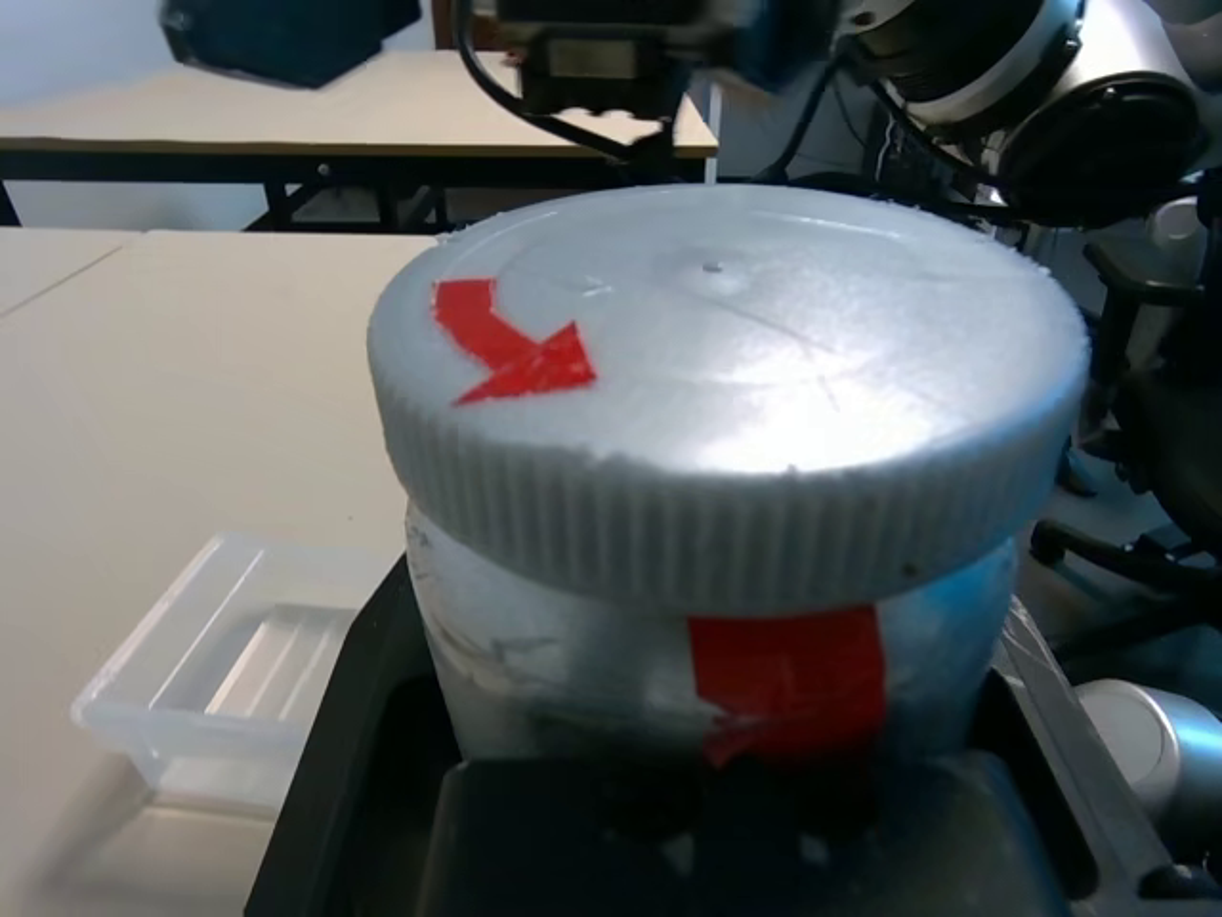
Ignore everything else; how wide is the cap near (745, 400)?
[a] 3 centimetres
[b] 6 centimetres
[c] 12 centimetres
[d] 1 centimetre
b
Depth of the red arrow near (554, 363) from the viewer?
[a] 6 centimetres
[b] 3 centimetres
a
